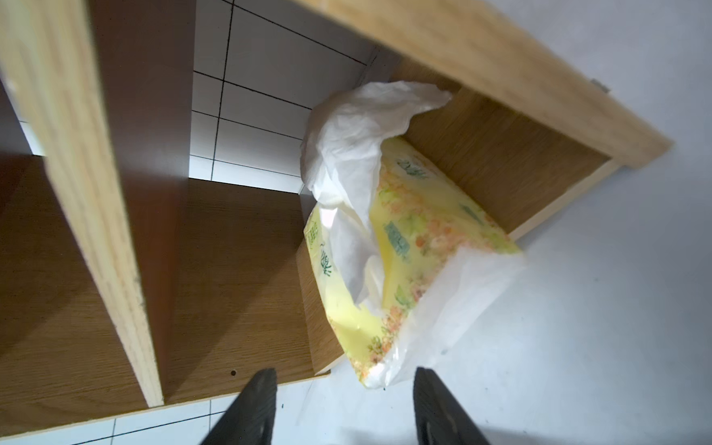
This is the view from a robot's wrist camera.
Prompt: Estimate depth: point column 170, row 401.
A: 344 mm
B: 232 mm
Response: B: 232 mm

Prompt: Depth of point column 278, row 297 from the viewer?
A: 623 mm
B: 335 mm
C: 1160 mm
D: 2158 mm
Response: B: 335 mm

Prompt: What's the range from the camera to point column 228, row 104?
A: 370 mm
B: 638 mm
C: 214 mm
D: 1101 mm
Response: A: 370 mm

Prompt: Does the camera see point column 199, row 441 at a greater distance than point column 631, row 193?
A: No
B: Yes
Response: B: Yes

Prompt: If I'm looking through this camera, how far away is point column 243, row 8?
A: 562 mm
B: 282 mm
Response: B: 282 mm

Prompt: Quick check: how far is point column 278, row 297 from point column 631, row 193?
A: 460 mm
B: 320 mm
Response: B: 320 mm

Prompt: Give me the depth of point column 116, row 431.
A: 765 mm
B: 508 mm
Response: B: 508 mm

